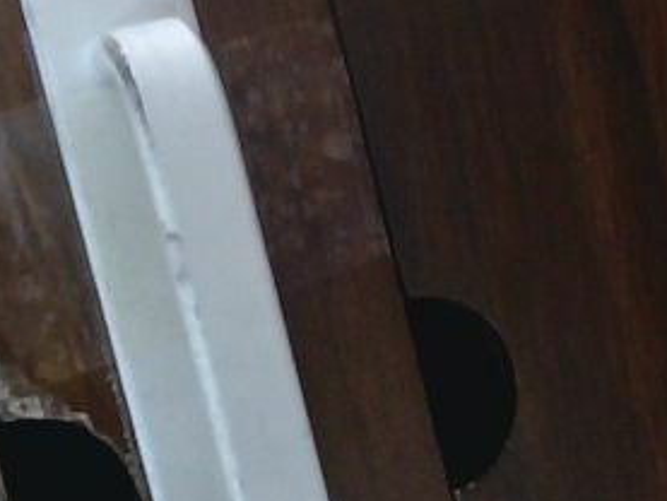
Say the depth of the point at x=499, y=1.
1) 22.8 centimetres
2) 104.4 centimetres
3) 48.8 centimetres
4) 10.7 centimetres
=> 1
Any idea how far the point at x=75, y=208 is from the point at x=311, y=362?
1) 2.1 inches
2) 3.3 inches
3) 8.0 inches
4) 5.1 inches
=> 1
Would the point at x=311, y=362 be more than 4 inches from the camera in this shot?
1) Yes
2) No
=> 1
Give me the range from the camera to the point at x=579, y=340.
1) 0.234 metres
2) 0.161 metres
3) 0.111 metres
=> 1
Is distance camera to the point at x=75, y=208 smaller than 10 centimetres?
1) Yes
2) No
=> 2
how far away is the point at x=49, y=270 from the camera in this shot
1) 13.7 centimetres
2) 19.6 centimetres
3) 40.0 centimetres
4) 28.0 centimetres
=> 2
